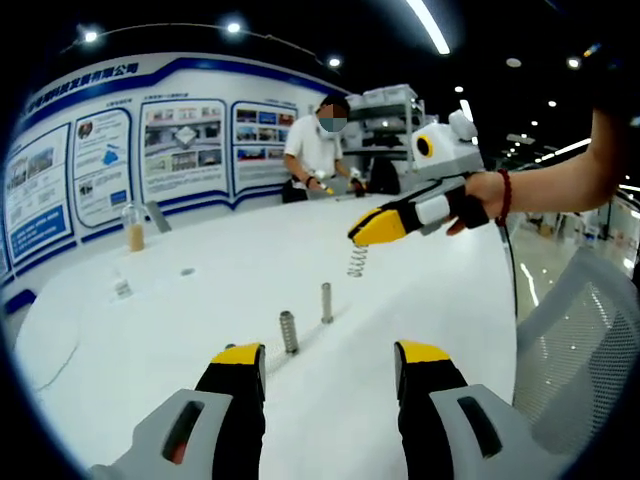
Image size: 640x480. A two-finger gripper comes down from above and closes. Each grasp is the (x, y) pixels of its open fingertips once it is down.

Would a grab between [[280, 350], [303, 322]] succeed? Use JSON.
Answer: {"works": true}

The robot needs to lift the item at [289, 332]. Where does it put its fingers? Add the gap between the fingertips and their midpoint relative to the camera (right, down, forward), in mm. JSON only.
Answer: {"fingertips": [[276, 329], [303, 340]], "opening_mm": 37, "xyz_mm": [-40, 99, 218]}

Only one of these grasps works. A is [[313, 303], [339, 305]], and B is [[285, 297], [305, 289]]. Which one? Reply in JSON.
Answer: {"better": "A", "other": "misses"}

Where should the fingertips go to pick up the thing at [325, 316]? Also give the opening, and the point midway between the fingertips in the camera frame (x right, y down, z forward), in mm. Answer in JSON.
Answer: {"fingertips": [[316, 309], [337, 300]], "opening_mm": 35, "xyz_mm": [2, 78, 270]}

